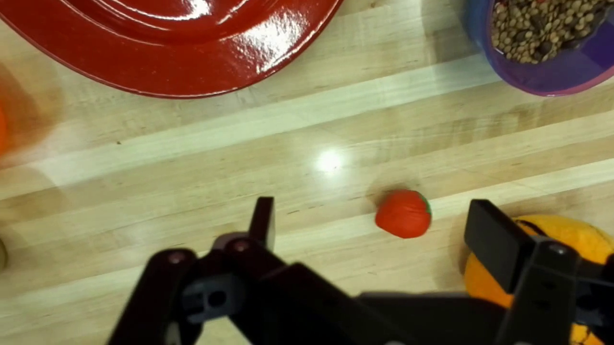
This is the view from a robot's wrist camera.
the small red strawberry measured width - 1.9 inches.
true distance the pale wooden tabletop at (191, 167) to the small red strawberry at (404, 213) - 7.5 inches.
